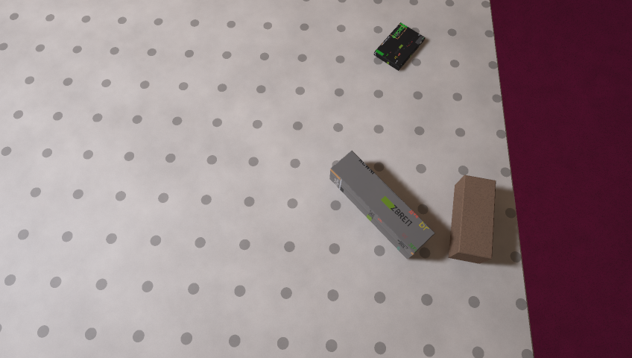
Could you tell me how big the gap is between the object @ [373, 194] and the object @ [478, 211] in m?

0.024 meters.

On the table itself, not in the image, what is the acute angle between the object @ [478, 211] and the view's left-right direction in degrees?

79°.

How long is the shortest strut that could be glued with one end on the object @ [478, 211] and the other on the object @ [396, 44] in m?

0.160 meters.

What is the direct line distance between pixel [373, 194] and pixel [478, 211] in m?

0.107 meters.

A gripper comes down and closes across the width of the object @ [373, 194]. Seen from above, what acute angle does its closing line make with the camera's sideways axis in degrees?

42°.

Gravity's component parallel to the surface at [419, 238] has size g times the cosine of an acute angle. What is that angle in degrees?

90°.

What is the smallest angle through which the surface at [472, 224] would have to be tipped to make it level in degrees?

0°.

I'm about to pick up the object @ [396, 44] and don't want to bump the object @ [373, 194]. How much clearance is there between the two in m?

0.138 meters.

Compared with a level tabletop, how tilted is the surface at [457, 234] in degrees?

88°.

